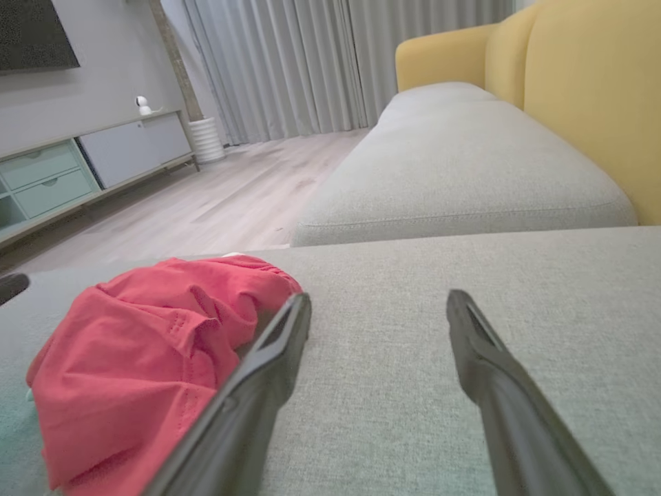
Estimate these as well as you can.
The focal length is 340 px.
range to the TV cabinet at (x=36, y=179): 1916mm.
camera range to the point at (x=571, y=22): 781mm.
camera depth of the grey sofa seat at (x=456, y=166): 593mm.
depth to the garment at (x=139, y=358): 197mm.
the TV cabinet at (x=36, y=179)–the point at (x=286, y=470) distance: 2339mm.
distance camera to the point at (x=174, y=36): 3247mm.
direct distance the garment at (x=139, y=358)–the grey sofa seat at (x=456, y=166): 555mm.
